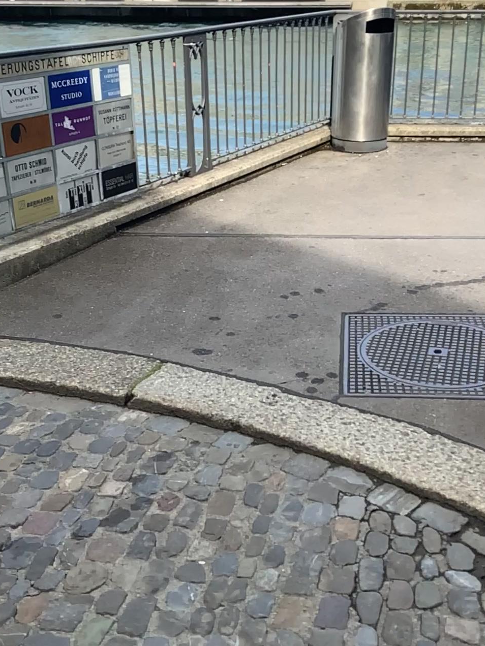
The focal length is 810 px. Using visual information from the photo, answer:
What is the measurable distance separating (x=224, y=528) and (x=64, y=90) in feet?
10.1

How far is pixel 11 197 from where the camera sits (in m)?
4.51

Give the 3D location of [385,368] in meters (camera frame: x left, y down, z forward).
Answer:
(-0.59, 0.19, 3.35)

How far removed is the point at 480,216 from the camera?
4786 millimetres

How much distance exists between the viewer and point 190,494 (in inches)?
105

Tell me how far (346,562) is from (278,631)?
0.33 metres

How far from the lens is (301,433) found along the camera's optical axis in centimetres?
296

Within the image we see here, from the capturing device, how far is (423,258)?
438cm

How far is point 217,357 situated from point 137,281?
96 centimetres

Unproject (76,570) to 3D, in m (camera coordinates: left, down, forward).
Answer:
(0.46, 0.69, 2.33)

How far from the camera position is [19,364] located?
3.55m

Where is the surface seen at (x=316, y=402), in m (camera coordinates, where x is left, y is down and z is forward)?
(-0.28, 0.30, 3.12)

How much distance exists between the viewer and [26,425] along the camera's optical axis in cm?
313

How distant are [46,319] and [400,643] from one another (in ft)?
7.99

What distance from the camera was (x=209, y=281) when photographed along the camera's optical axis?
14.0ft

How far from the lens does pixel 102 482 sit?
2.74m

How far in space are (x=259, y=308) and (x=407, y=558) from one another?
182cm
